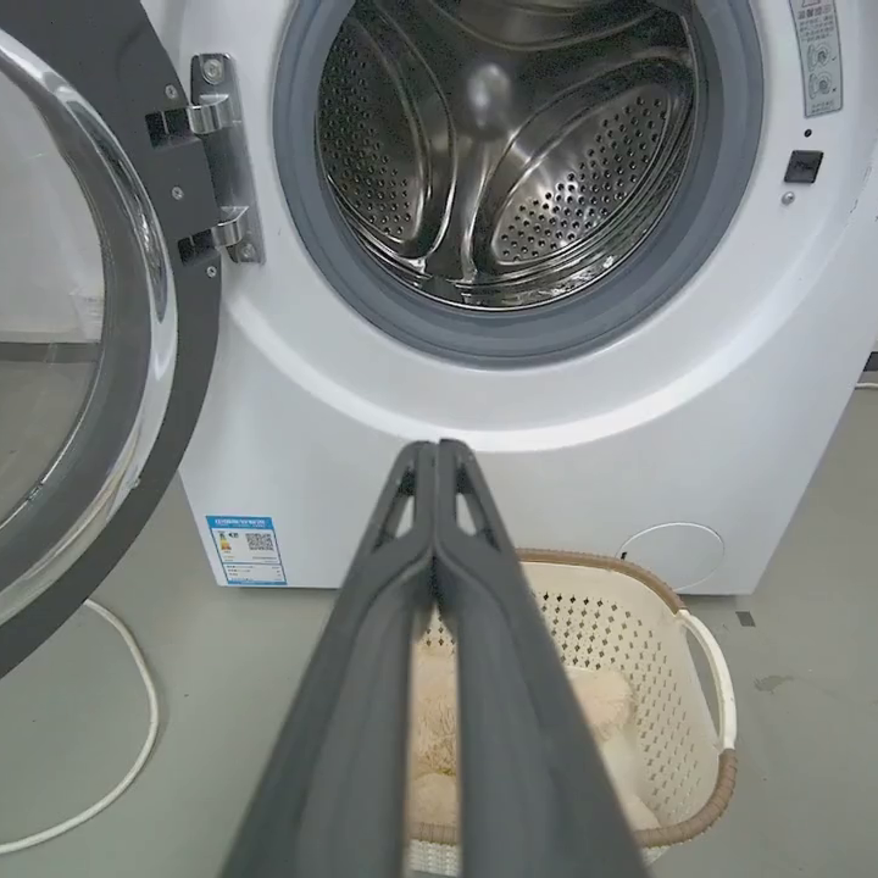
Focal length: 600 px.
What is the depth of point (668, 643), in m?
0.52
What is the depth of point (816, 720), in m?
0.59
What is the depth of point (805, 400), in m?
0.51
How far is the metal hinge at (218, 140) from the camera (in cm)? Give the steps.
Actual size ≈ 14.0 cm
Edges: (205, 54), (238, 261)
Apparent size = √((238 - 205)² + (261 - 54)²) = 210 px
Distance from the camera = focal length × actual size / apparent size = 600 × 14.0 / 210 = 40.0 cm
